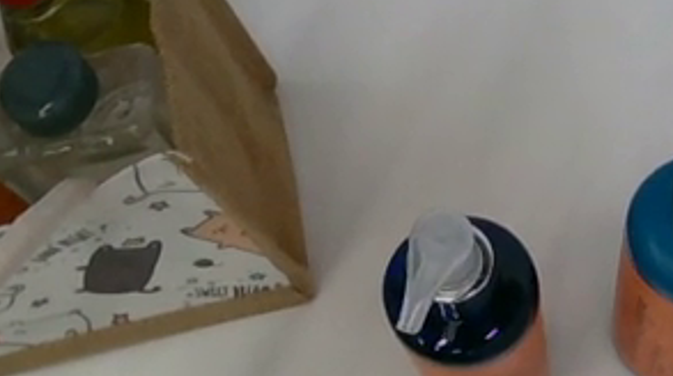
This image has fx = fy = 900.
Query: Before I do anything, I need to know how wide the dark cap at (53, 90) is. I need it in cm. Number only.
Result: 4
